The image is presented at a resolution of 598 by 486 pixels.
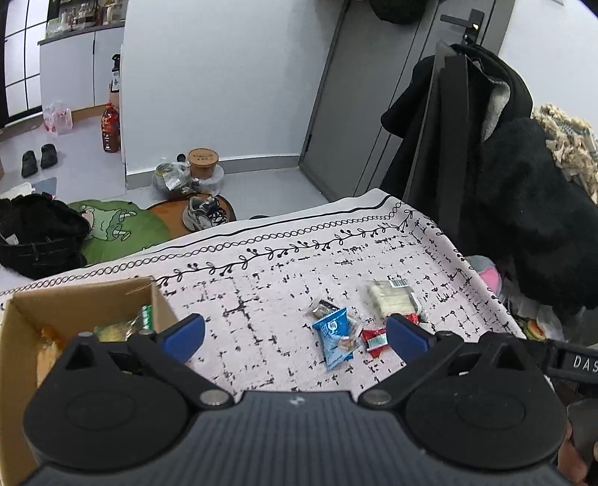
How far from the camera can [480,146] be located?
0.37 metres

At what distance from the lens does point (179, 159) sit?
112.6cm

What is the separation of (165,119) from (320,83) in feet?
2.47

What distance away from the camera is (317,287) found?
32.8 cm

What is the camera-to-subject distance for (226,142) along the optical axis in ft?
3.99

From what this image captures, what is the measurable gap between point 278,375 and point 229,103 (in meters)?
1.17

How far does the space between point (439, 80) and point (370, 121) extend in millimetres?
697

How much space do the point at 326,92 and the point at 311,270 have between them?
1.17m

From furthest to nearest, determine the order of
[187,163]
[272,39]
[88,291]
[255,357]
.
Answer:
[187,163]
[272,39]
[255,357]
[88,291]

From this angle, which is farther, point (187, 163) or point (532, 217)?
point (187, 163)

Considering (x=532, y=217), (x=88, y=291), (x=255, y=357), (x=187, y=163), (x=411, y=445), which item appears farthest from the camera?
(x=187, y=163)

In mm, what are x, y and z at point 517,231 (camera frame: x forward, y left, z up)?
(307, -318, 27)

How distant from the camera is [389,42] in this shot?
2.645ft

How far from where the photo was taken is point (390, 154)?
98.4 cm

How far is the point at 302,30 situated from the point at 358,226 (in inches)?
42.10

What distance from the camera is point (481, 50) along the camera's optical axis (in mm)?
357

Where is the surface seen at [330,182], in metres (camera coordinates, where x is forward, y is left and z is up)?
(1.326, -0.167, 0.331)

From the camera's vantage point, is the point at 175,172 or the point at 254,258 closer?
the point at 254,258

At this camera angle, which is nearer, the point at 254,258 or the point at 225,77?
the point at 254,258

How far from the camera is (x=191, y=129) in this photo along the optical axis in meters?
1.09

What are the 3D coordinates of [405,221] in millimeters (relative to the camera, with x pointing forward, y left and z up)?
(443, -183, 49)

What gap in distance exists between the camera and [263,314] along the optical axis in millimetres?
294

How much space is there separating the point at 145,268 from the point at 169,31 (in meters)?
1.00
